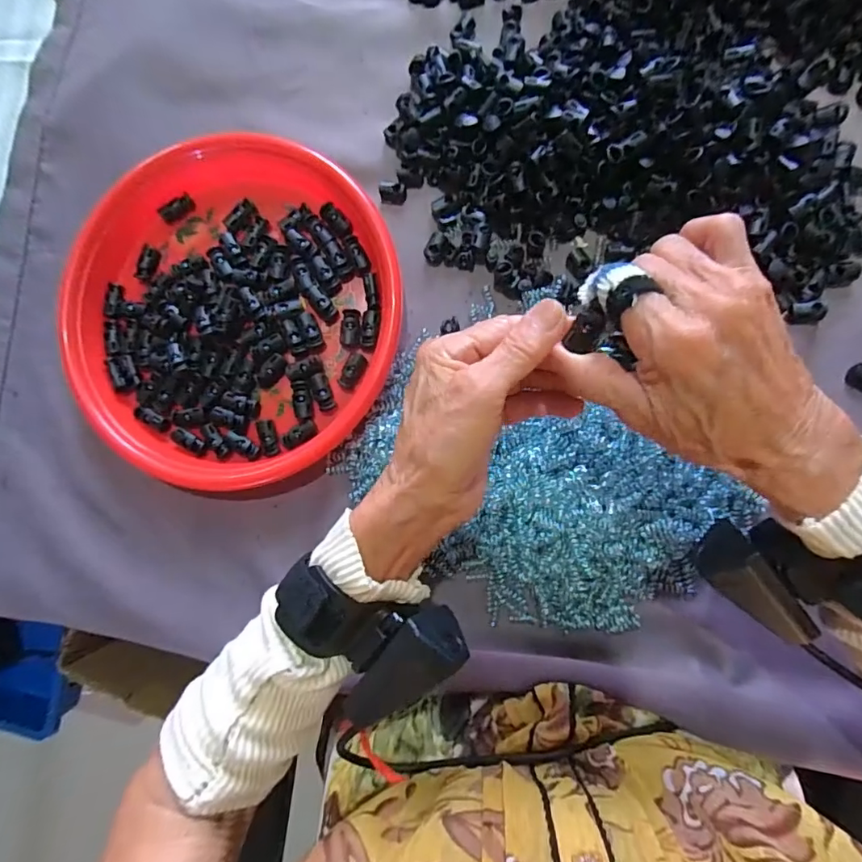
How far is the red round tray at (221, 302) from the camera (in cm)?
37.8
